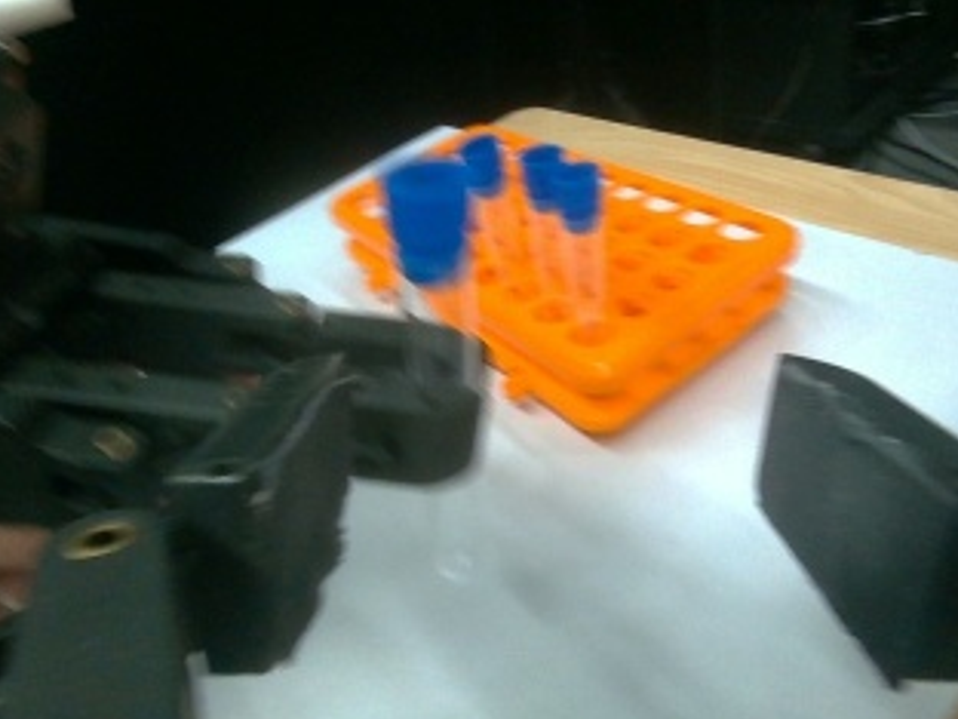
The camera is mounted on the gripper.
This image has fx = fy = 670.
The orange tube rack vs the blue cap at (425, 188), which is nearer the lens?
the blue cap
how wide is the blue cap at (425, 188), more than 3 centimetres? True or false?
false
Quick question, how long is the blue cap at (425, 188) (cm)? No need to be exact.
approximately 2 centimetres
